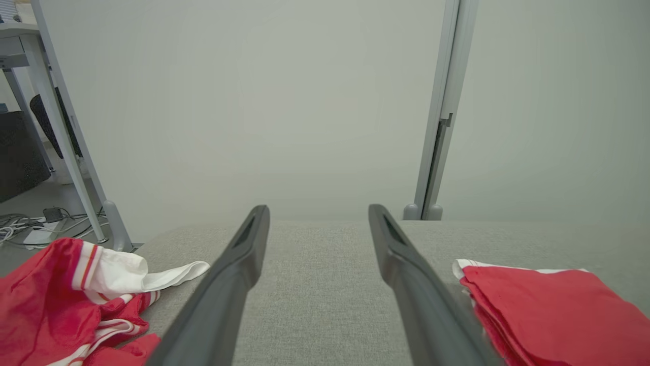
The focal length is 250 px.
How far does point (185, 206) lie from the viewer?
0.796 metres

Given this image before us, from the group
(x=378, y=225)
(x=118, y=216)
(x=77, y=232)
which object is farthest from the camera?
(x=77, y=232)

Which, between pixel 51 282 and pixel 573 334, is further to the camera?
pixel 51 282

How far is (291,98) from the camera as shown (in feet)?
2.108

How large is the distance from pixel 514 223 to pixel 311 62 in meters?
0.551

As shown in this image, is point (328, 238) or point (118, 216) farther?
point (118, 216)

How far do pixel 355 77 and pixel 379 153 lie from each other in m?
0.209

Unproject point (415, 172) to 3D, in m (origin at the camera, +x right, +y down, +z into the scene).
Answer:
(0.260, -0.064, 0.715)

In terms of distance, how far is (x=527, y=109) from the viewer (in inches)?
24.39

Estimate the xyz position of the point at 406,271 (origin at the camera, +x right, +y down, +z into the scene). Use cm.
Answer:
(2.4, 2.3, 7.4)

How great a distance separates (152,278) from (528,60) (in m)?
0.851

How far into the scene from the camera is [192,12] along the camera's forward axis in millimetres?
565

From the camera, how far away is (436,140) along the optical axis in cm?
68.9

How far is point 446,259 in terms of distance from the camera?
1.066 ft

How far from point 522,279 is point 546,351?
7.8 cm

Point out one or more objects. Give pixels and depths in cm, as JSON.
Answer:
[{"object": "folded shorts", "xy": [548, 305], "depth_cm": 19.2}]

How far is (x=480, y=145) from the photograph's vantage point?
0.668 meters

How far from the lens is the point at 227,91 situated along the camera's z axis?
0.641m
